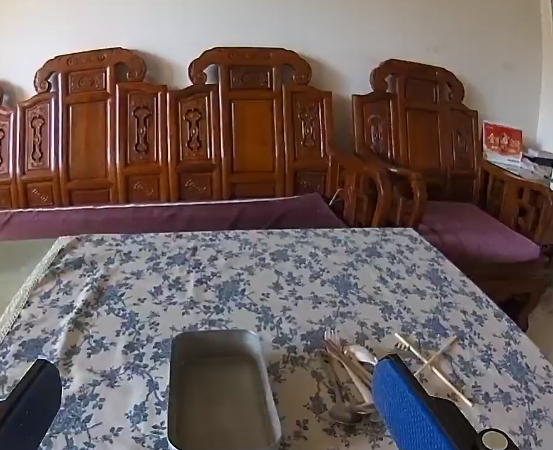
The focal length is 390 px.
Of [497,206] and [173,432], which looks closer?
[173,432]

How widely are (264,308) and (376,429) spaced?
1.025 ft

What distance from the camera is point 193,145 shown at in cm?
157.4

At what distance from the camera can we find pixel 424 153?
1737 millimetres

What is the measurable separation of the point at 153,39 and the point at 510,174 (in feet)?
5.601

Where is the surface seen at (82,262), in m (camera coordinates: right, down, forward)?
(-0.434, 0.081, 0.785)

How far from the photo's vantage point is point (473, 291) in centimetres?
77.3

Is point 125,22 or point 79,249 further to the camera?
point 125,22

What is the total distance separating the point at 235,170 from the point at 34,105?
96.7 cm

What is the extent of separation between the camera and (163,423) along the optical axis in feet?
1.374

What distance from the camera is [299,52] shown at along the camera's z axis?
5.265 feet

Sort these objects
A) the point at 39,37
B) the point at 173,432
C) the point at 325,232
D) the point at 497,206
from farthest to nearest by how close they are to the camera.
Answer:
1. the point at 497,206
2. the point at 39,37
3. the point at 325,232
4. the point at 173,432

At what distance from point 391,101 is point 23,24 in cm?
174.8

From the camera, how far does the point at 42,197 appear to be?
1.483 metres

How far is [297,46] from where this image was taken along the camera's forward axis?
5.231 ft

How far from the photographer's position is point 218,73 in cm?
154.0

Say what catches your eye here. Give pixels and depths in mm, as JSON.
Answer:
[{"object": "empty grey metal tin", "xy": [223, 402], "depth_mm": 464}, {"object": "blue-flowered tablecloth", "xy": [217, 277], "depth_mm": 775}]

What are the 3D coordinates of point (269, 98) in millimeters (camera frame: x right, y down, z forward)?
(-18, -541, 1595)
